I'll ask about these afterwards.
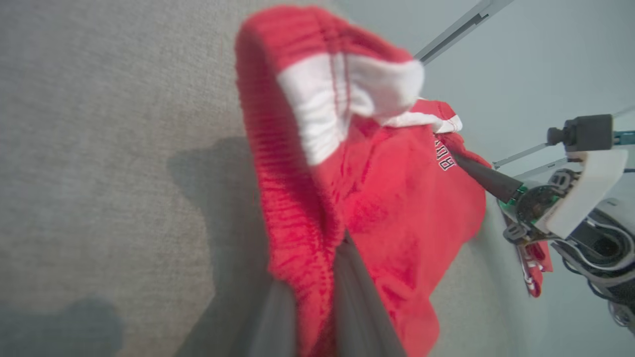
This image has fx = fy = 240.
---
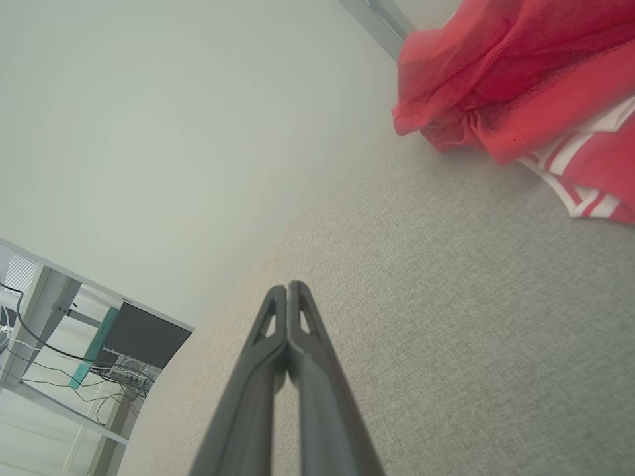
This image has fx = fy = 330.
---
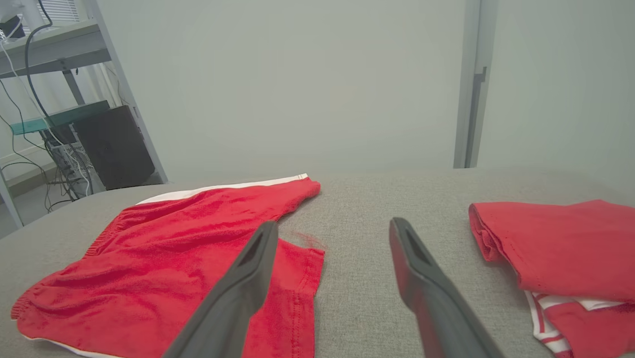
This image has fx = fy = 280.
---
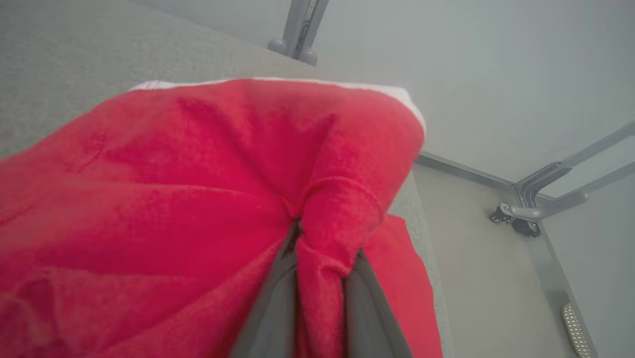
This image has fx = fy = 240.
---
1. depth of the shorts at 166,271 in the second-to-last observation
About 30.4 centimeters
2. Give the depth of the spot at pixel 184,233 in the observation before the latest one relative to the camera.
About 35.8 centimeters
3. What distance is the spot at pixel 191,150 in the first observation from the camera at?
About 10.2 centimeters
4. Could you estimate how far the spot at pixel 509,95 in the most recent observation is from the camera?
About 57.7 centimeters
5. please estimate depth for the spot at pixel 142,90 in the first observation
About 9.6 centimeters
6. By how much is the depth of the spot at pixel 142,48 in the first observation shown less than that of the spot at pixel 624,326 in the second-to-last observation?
7.2 centimeters
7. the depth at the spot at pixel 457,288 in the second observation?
About 21.1 centimeters
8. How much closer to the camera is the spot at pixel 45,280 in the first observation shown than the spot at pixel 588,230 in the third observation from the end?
11.4 centimeters
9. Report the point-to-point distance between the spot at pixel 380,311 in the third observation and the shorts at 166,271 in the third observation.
About 23.3 centimeters
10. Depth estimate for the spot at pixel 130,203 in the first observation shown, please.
About 8.1 centimeters
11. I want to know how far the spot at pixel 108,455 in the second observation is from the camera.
About 187.0 centimeters
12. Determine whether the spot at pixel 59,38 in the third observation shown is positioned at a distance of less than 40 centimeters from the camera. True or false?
False
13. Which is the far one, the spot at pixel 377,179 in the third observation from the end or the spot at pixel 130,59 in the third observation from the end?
The spot at pixel 130,59 in the third observation from the end
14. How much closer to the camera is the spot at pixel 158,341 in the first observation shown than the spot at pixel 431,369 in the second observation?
12.1 centimeters
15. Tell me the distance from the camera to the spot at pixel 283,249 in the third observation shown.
About 30.7 centimeters
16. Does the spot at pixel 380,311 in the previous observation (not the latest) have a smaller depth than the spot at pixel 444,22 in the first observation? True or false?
True
